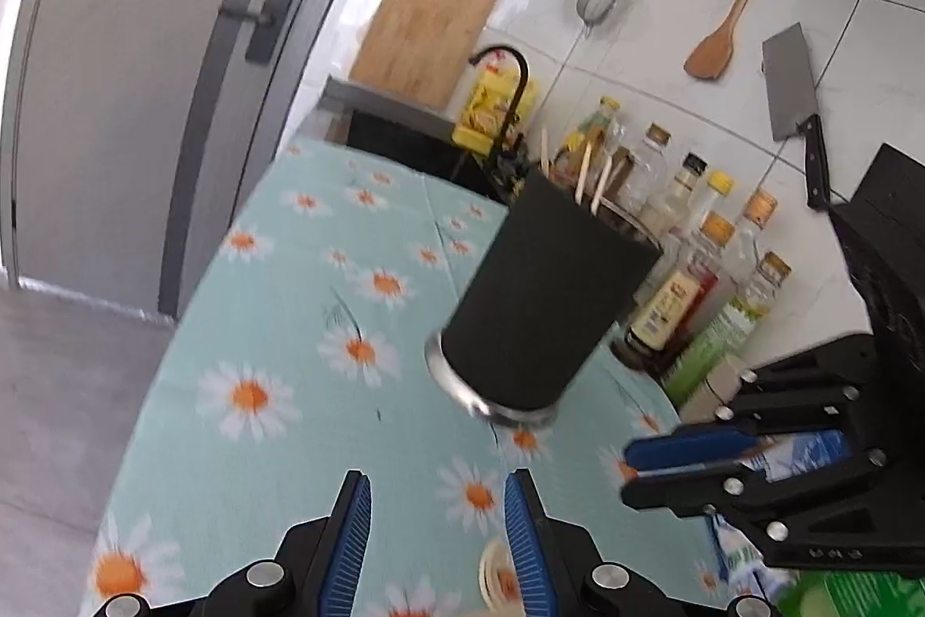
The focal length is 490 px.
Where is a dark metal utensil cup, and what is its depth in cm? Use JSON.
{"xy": [558, 272], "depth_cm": 29.0}
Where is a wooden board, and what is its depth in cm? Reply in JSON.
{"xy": [431, 14], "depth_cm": 93.9}
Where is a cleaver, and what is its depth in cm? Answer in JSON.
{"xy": [784, 53], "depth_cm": 42.4}
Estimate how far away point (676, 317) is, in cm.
48.9
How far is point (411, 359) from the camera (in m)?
0.37
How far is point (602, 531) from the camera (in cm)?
30.6
